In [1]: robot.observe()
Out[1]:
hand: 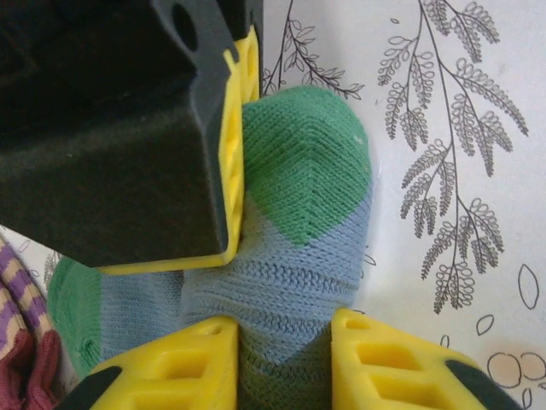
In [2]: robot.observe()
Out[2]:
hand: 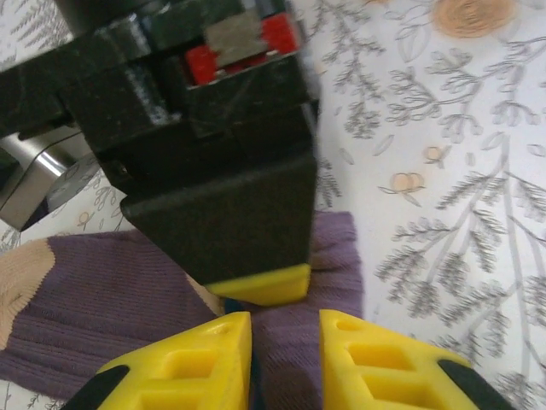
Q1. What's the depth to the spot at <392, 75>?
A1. About 17.8 cm.

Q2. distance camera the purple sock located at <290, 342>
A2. About 12.1 cm.

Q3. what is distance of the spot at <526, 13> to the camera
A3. About 16.8 cm.

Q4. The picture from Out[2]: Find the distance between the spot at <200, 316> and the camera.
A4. About 14.8 cm.

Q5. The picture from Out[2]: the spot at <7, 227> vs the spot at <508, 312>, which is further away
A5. The spot at <7, 227>.

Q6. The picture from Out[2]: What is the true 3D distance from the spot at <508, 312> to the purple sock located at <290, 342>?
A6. About 8.5 cm.

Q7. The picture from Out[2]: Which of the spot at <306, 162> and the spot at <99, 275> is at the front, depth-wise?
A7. The spot at <306, 162>.

